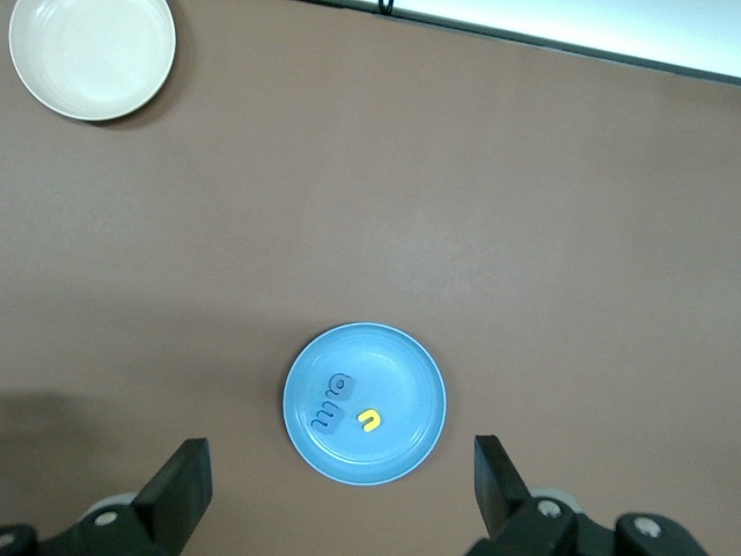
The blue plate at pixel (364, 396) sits 40.3 cm from the gripper's fingertips.
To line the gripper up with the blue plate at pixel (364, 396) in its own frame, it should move 0.3 cm to the right and 13.0 cm down.
